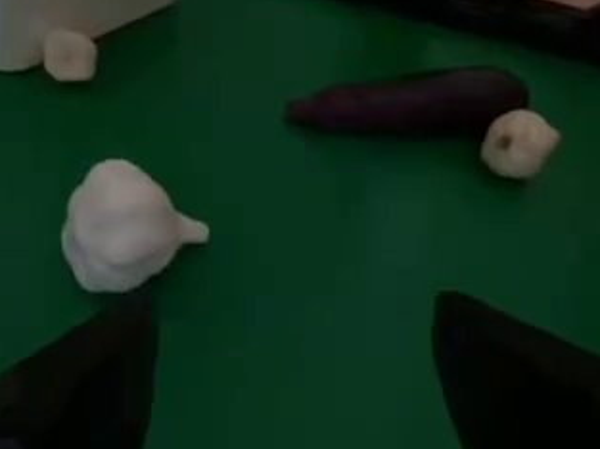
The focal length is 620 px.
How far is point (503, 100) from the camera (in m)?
0.40
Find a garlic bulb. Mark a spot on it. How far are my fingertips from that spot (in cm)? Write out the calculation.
Where the fingertips would meet: pixel (305, 325), depth: about 11.0 cm
Garlic bulb: pixel (125, 233), depth: about 27.1 cm
Forward = object depth - fingertip depth = 27.1 - 11.0 = 16.1 cm
Right of the fingertips: about -6.3 cm
Down from the fingertips: about -1.2 cm
Total distance = sqrt(forward^2 + right^2 + down^2) = sqrt(16.1^2 + (-6.3)^2 + (-1.2)^2) = 17.3 cm
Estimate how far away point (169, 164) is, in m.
0.37
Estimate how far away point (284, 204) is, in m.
0.36
